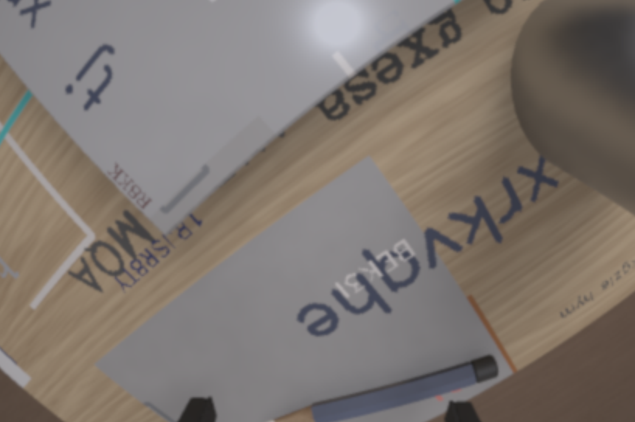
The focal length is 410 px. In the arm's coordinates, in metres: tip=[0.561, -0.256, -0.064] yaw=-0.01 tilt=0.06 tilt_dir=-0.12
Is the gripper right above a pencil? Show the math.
Pencil: at (393, 394)
Spot straight below the gripper: (327, 353)
Error right in the picture ≈ 0.026 m
Error up in the picture ≈ -0.017 m
Picture right, in the arm's axes = (cos(yaw), sin(yaw)) = (cos(-0.01), sin(-0.01)) = (1.000, -0.010)
Picture up, in the arm's axes = (-sin(yaw), cos(yaw)) = (0.010, 1.000)
Move = error right × picture right + error up × picture up = 0.026 × (1.000, -0.010) + (-0.017) × (0.010, 1.000) = (0.026, -0.017) m
Target = tip + move = (0.561, -0.256) + (0.026, -0.017) = (0.587, -0.273) m
Distance to move = √(0.026² + (-0.017)²) = 0.031 m
Lined up (within 0.02 m)? 0.031 ≥ 0.02, so no
